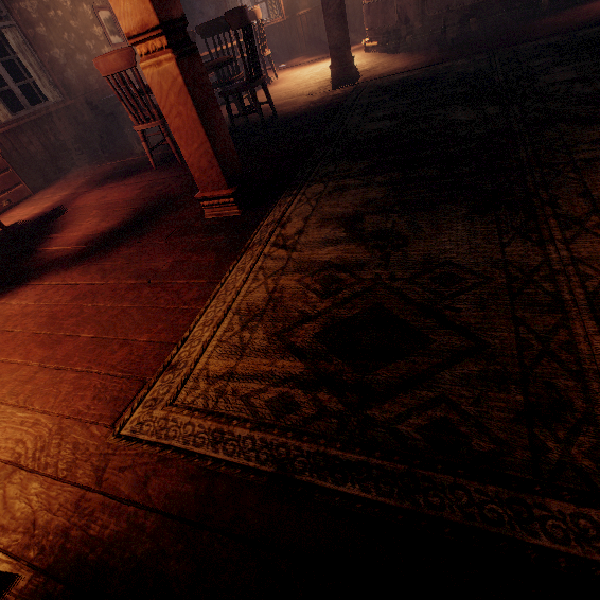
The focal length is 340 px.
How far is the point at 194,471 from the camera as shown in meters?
1.20

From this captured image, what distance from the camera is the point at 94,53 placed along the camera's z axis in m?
7.10

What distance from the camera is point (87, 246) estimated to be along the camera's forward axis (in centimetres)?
315

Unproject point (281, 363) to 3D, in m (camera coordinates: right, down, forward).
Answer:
(-0.08, 0.28, 1.45)

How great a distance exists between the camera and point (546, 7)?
5429 millimetres

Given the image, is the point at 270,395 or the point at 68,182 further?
the point at 68,182

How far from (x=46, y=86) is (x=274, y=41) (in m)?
5.85

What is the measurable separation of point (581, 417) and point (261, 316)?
4.25ft

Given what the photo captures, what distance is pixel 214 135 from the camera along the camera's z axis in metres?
2.51

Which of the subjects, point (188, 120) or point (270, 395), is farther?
point (188, 120)

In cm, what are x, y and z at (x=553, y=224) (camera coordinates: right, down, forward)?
(123, -36, 165)

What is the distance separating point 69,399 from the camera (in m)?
1.67

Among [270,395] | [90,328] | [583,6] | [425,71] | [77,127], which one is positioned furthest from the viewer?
[77,127]

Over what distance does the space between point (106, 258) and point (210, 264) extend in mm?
1139

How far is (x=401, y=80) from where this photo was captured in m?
4.52

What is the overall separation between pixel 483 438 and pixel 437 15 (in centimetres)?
740

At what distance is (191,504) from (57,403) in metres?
1.01

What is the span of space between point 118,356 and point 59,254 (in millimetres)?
1975

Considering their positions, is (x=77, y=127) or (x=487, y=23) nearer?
(x=487, y=23)

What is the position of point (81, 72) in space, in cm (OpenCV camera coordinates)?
(-424, -438, 682)

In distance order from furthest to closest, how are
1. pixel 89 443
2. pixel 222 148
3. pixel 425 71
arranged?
pixel 425 71
pixel 222 148
pixel 89 443

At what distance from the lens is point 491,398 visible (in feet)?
3.60

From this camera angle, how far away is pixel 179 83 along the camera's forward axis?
2254 mm
